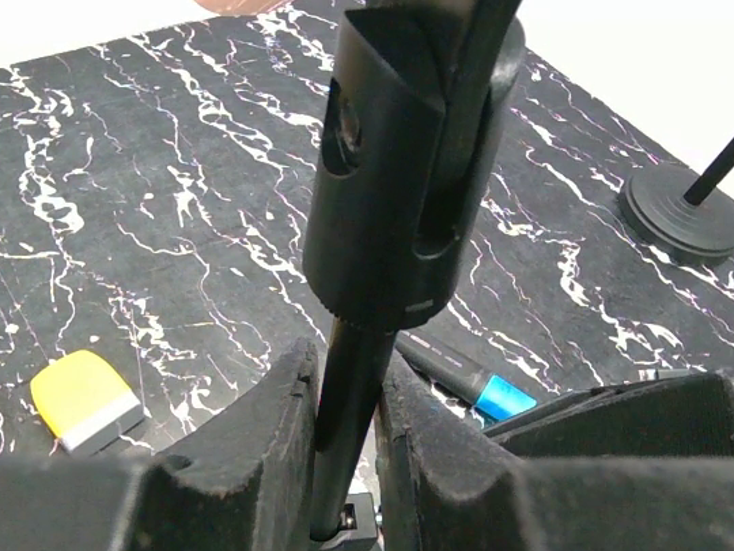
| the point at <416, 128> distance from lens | 7.6 cm |
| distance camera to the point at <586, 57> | 68.6 cm |
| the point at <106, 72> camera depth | 51.4 cm |
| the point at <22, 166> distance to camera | 42.9 cm |
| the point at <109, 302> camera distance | 37.5 cm |
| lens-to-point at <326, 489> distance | 13.4 cm |
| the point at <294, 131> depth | 51.4 cm |
